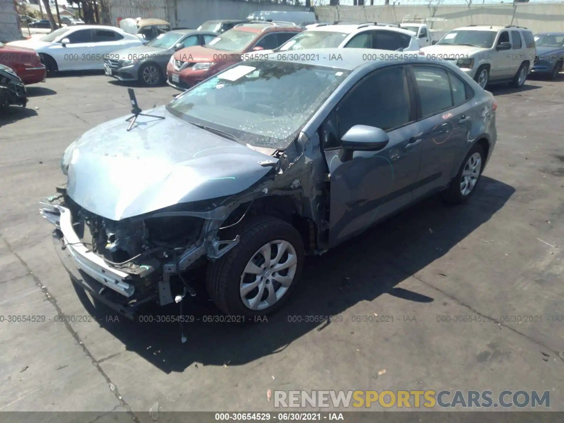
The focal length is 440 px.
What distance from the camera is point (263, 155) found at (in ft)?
10.4

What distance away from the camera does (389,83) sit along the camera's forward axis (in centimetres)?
399

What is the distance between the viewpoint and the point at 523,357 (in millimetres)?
3098

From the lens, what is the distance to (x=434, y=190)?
4.77 meters

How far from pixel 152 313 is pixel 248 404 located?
3.59ft

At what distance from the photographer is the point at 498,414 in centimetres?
269

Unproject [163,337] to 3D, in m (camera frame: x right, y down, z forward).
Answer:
(-0.85, 0.90, 3.13)

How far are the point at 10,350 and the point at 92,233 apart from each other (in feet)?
3.16

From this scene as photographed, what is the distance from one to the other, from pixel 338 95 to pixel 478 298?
207 centimetres

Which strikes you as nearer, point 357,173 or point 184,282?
point 184,282

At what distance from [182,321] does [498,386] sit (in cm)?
221

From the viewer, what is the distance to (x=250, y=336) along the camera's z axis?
10.4 feet

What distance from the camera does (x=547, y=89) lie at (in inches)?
577

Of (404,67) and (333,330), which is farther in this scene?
(404,67)

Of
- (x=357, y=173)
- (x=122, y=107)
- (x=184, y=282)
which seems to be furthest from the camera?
(x=122, y=107)

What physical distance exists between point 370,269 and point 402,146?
45.7 inches

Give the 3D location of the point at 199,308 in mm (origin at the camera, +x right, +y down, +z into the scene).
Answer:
(-640, 754, 3400)

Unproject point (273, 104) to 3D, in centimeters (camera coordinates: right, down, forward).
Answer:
(-7, -90, 370)

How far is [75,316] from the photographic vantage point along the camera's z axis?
3.30m

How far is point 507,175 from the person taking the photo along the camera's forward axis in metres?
6.53

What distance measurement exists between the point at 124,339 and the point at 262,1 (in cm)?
3431

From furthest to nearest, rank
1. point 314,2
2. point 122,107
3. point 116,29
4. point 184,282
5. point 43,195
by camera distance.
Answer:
point 314,2, point 116,29, point 122,107, point 43,195, point 184,282
